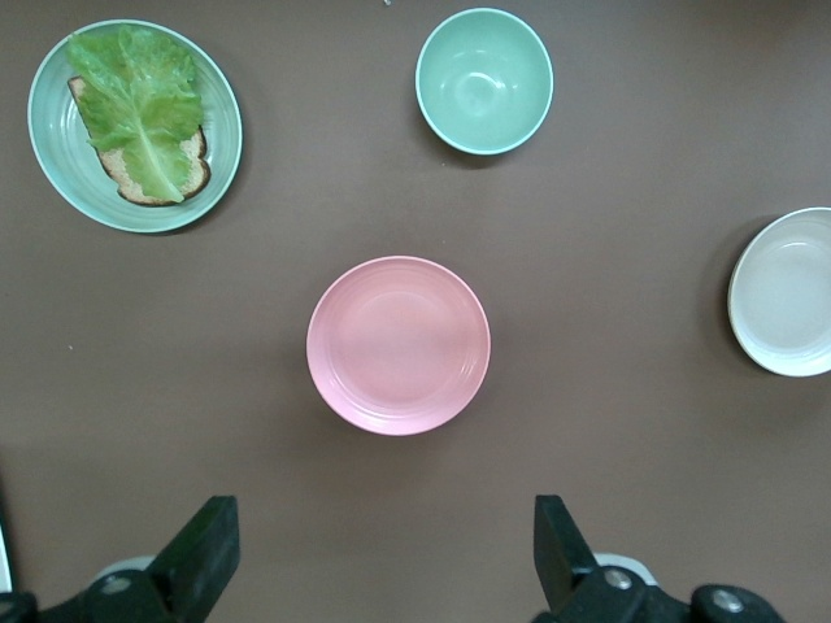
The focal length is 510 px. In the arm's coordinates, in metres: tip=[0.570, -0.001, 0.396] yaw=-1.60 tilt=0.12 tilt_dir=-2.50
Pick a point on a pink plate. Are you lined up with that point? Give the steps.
Pink plate: pixel (399, 336)
Going straight down, the gripper lands at: (383, 309)
Offset right in the picture ~ 0.017 m
Offset up in the picture ~ -0.032 m
Picture right, in the arm's axes = (cos(yaw), sin(yaw)) = (cos(-1.60), sin(-1.60)) = (-0.029, -1.000)
Picture up, in the arm's axes = (-sin(yaw), cos(yaw)) = (1.000, -0.029)
Move = offset right * picture right + offset up * picture up = 0.017 * (-0.029, -1.000) + (-0.032) * (1.000, -0.029) = (-0.032, -0.016) m
New position = tip + move = (0.570, -0.001) + (-0.032, -0.016) = (0.538, -0.017) m
Length of the move = sqrt((-0.032)**2 + (-0.016)**2) = 0.036 m
Lined up (within 0.02 m)? 0.036 >= 0.02, so no
